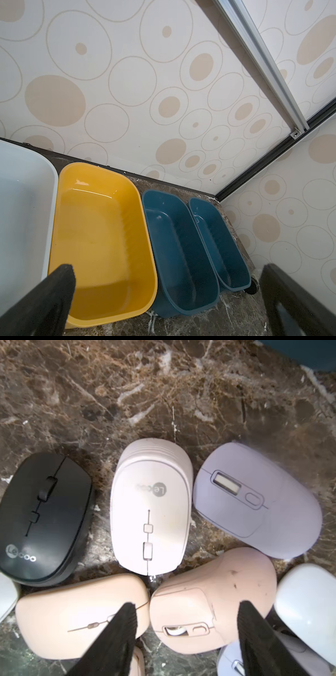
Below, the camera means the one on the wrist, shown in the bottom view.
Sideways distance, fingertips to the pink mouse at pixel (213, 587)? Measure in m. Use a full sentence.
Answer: The lateral move that lines the hand up with the pink mouse at pixel (213, 587) is 0.019 meters right.
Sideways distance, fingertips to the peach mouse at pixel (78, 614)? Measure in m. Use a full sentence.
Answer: The lateral move that lines the hand up with the peach mouse at pixel (78, 614) is 0.087 meters left.
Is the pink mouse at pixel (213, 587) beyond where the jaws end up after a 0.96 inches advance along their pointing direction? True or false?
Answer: True
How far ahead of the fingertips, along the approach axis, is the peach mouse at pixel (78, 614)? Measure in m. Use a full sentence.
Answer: The forward distance from the fingertips along the gripper's pointing direction to the peach mouse at pixel (78, 614) is 0.038 meters.
